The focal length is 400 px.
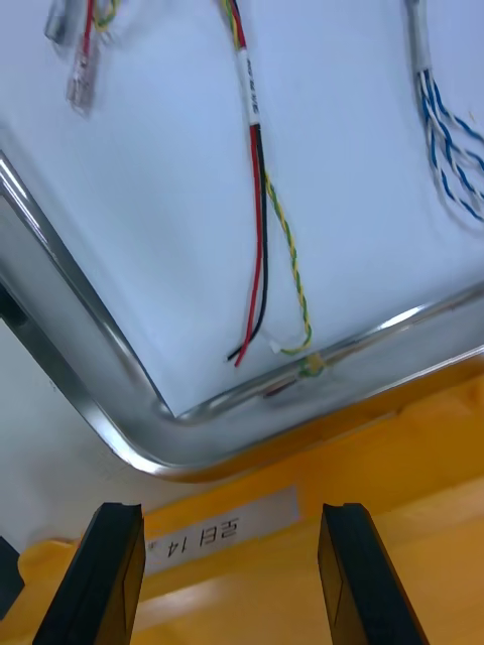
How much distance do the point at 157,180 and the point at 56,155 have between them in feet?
0.133

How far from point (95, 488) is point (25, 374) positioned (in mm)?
78

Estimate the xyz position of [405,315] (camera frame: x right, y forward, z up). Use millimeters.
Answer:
(74, 170, 3)

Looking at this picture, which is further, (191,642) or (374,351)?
(191,642)

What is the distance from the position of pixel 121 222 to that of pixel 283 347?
0.088m

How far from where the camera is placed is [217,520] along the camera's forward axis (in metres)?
0.185

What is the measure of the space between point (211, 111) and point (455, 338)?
128 millimetres

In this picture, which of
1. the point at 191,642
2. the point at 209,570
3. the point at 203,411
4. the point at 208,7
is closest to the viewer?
the point at 208,7

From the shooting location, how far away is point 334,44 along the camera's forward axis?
0.136 metres

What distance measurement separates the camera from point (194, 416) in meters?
0.191

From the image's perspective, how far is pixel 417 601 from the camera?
23.7 centimetres

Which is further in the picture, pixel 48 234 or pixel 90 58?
pixel 48 234

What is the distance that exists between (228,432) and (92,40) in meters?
0.162

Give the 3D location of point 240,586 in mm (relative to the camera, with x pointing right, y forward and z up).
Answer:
(3, 151, -101)

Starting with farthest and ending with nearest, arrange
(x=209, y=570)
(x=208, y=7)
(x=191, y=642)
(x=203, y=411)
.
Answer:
(x=191, y=642), (x=203, y=411), (x=209, y=570), (x=208, y=7)

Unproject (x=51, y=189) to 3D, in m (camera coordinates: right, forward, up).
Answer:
(-0.073, 0.160, 0.054)

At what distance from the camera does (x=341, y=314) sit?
6.78 inches

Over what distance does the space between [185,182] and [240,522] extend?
0.147m

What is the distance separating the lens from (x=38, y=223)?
0.534ft

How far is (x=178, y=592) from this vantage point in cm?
15.5

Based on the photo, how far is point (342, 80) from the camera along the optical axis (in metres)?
0.139

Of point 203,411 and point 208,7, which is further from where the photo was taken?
point 203,411

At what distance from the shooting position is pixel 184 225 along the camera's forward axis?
0.162 meters
